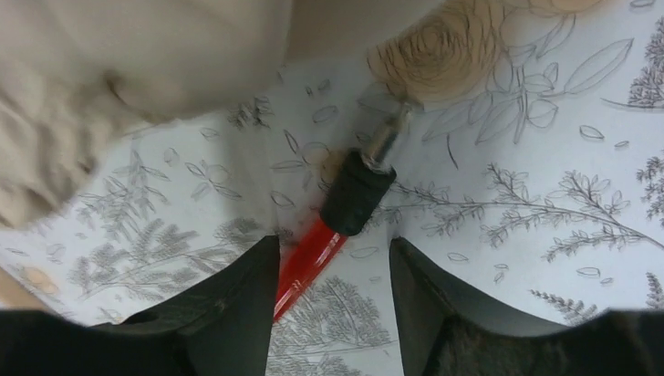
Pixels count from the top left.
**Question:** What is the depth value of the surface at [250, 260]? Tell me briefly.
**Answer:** Its depth is about 4 inches.

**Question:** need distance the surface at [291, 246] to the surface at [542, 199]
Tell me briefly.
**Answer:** It's about 4 inches.

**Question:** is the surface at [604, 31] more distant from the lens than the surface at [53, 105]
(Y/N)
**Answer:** Y.

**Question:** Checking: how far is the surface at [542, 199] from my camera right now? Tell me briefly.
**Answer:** Somewhere near 5 inches.

